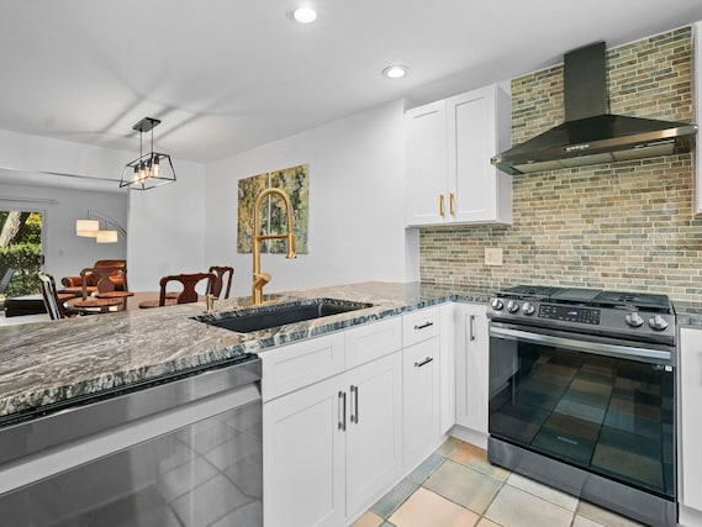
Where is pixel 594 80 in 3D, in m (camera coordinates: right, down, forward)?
(1.45, -1.09, 2.28)

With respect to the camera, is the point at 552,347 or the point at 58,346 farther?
the point at 552,347

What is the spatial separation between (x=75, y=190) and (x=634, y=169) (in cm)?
897

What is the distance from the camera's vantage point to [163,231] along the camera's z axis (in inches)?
198

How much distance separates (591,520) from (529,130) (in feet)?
7.41

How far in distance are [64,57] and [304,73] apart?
152 cm

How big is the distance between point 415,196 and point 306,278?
1560mm

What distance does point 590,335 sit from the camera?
1774 mm

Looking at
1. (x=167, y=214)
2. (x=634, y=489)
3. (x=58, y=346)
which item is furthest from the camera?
(x=167, y=214)

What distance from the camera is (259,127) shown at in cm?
381

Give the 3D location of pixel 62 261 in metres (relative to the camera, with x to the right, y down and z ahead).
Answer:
(-5.78, -0.05, 7.42)

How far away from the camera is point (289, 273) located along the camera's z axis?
4.10 m

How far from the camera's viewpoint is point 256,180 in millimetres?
4510

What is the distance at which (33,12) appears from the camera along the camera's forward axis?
1.92 m

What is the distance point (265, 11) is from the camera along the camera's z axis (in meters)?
1.94

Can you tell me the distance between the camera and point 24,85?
9.04 ft

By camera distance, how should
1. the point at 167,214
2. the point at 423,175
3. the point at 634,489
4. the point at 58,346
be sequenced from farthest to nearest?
the point at 167,214 > the point at 423,175 > the point at 634,489 > the point at 58,346

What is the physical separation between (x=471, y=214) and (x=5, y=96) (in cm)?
372

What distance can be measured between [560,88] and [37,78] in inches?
143

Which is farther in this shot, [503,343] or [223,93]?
[223,93]

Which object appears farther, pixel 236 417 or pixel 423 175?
pixel 423 175

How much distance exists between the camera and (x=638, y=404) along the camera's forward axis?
5.50 feet

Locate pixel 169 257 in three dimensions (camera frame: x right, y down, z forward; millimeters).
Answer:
(-2481, -84, 5094)
